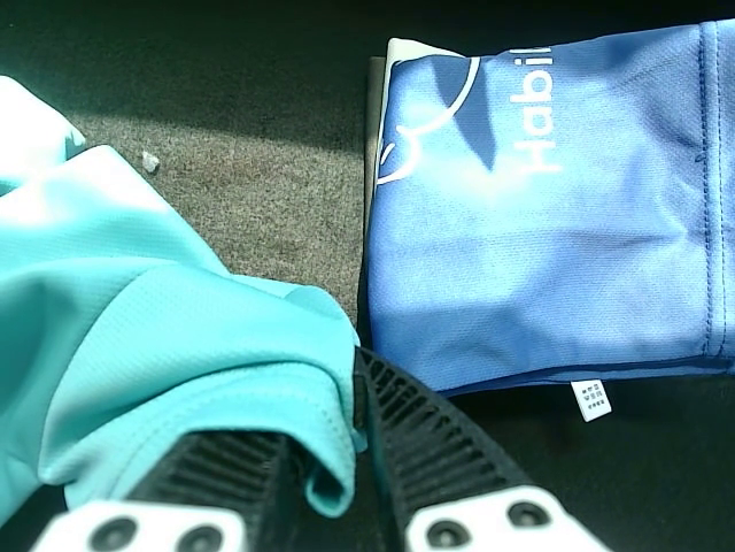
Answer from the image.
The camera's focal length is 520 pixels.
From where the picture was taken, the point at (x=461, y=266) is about 21.4 cm away.
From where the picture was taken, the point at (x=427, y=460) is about 9.2 cm away.
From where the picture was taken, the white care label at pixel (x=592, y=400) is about 24.4 cm away.
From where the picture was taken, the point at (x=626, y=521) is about 26.4 cm away.
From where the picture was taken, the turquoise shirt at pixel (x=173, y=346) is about 11.9 cm away.
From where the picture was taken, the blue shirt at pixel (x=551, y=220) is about 22.0 cm away.
